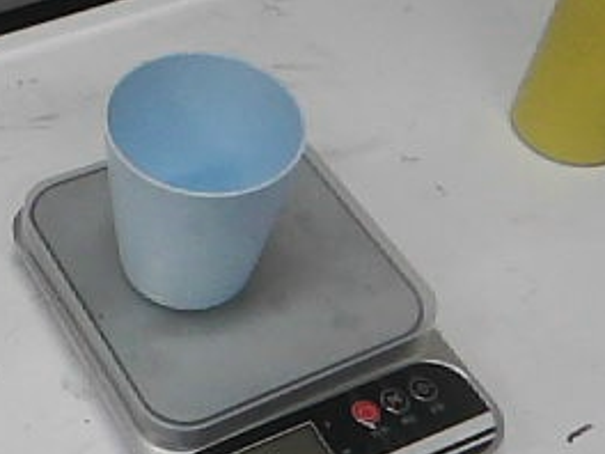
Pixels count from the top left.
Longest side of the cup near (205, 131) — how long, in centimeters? 9.9 centimeters
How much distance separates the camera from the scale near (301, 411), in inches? 17.9 inches
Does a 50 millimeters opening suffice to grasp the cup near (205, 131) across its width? no
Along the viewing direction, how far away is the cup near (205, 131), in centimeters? 45.5 centimeters
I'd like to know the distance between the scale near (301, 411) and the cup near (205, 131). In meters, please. 0.120 meters
